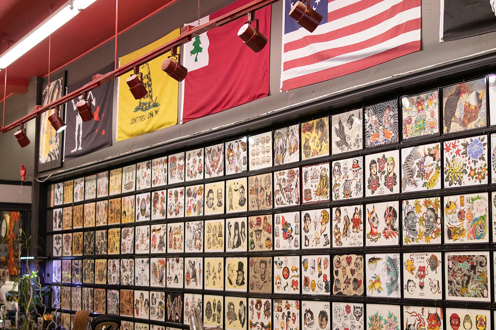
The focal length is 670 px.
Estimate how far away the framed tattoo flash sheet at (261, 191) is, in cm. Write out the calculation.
Opposite edges: (260, 174), (260, 209)
Actual size ≈ 32.3 cm
Size in pixels = 209 − 174 = 35 px
Distance = focal length × actual size / size in pixels = 670 × 32.3 / 35 = 618.3 cm
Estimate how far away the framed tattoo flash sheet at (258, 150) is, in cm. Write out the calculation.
Opposite edges: (260, 133), (261, 169)
Actual size ≈ 32.4 cm
Size in pixels = √((261 − 260)² + (169 − 133)²) = 36 px
Distance = focal length × actual size / size in pixels = 670 × 32.4 / 36 = 603.0 cm
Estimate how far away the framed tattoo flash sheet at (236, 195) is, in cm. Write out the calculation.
Opposite edges: (236, 178), (237, 212)
Actual size ≈ 32.1 cm
Size in pixels = √((237 − 236)² + (212 − 178)²) = 34 px
Distance = focal length × actual size / size in pixels = 670 × 32.1 / 34 = 632.6 cm
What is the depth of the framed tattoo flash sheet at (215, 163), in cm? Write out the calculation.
Opposite edges: (214, 144), (214, 177)
Actual size ≈ 32.8 cm
Size in pixels = 177 − 144 = 33 px
Distance = focal length × actual size / size in pixels = 670 × 32.8 / 33 = 665.9 cm
